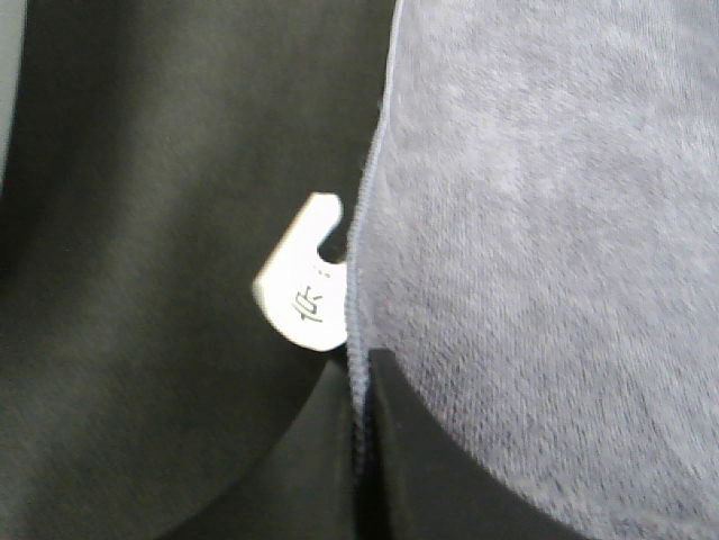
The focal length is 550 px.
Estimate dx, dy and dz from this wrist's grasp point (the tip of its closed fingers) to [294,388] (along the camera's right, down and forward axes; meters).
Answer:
(-0.019, 0.013, 0.052)

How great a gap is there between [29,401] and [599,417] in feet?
0.562

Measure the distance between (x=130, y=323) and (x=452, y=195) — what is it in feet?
0.389

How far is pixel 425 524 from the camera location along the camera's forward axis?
6.0 centimetres

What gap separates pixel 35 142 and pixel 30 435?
8.9 centimetres

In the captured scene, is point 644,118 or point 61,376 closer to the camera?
point 61,376

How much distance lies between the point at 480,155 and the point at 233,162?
0.308 ft

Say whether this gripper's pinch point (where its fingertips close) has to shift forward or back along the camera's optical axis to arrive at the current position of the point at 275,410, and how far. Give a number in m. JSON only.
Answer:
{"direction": "forward", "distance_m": 0.048}

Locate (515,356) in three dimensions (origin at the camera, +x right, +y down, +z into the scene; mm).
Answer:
(52, 36, 183)

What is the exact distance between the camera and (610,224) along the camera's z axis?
0.213 metres

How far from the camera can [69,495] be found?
152 millimetres

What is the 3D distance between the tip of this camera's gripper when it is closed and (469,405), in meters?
0.067

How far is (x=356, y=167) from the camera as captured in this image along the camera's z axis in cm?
20.6

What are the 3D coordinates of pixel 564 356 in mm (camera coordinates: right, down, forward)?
(69, 37, 186)

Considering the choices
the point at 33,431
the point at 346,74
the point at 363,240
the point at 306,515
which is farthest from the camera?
the point at 346,74

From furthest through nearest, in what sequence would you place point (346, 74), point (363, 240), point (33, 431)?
point (346, 74) > point (363, 240) > point (33, 431)

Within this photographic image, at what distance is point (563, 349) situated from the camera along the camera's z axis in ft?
0.615

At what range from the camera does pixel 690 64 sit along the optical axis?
0.828ft

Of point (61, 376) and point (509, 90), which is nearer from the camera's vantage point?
point (61, 376)

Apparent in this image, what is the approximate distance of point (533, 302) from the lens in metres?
0.193

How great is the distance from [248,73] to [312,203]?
0.190 ft

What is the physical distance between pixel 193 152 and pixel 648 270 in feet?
0.561

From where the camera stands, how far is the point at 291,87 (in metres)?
0.212

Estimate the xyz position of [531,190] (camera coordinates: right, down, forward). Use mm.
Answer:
(67, -21, 213)

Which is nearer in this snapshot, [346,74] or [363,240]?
[363,240]

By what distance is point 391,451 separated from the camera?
7.9 cm

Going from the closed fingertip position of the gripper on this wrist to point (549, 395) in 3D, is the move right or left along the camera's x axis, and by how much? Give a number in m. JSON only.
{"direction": "right", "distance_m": 0.062}
